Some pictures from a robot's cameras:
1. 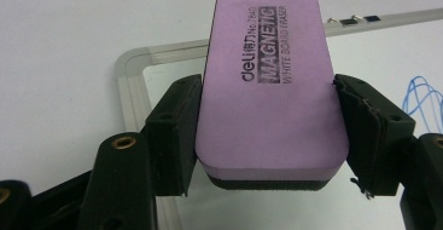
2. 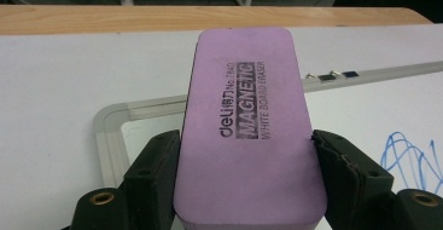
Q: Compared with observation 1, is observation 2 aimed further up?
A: Yes
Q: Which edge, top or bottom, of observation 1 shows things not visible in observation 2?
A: Bottom
